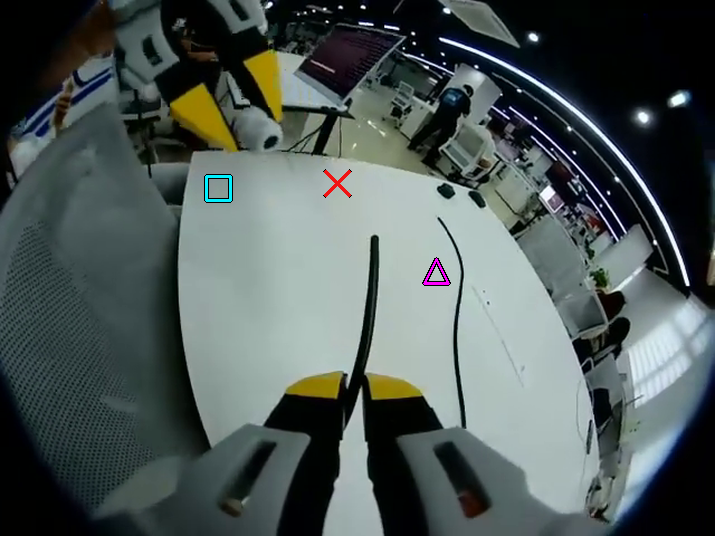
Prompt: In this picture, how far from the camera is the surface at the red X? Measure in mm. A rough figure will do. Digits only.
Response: 515

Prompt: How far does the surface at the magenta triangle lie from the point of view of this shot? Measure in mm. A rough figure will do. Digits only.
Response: 477

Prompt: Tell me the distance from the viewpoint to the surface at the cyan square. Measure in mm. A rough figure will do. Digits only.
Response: 360

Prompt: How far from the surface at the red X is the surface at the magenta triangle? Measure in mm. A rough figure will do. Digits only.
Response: 294

